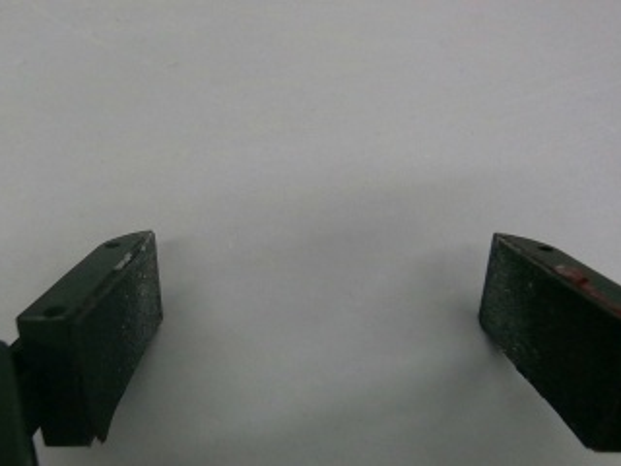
Input: distance camera the spot at 33,144
Give it in centimeters.
Output: 12.9
Input: Which of these is closer to the viewer: the spot at 414,428 or the spot at 326,162?
Output: spot at 414,428
Input: How far back from the lens is the spot at 363,309 (centimeters)?
Output: 11.1
